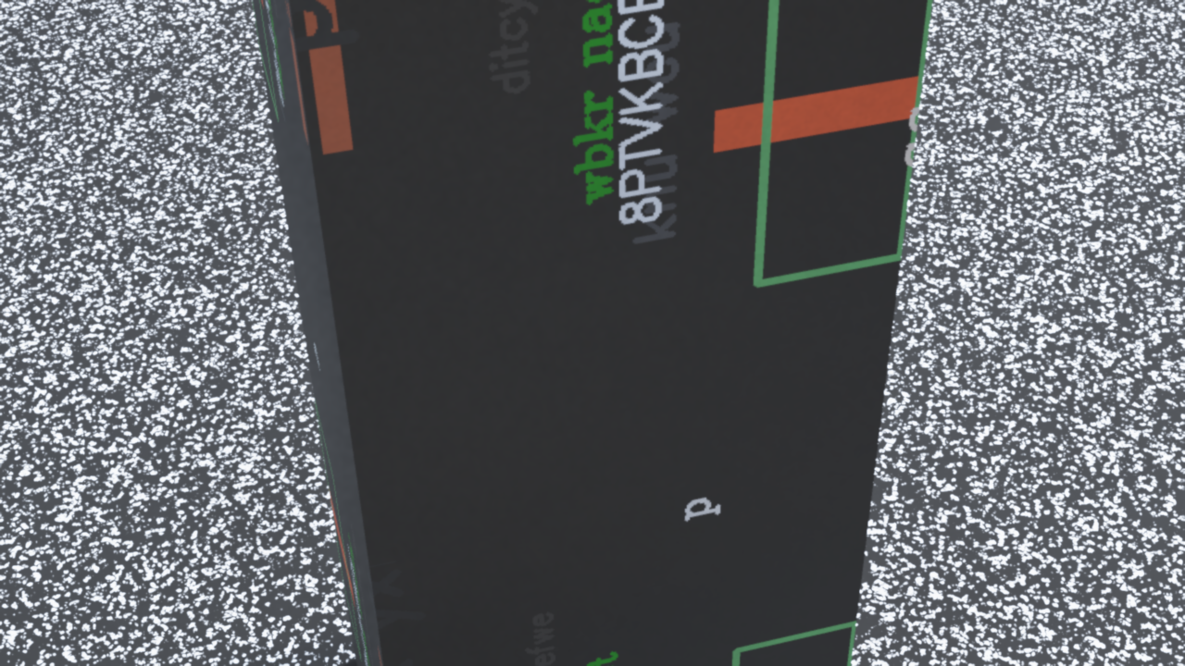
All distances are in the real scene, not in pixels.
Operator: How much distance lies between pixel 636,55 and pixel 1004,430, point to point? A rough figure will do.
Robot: around 23 cm
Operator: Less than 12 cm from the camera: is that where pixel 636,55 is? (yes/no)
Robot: no
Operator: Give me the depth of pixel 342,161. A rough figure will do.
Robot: around 20 cm
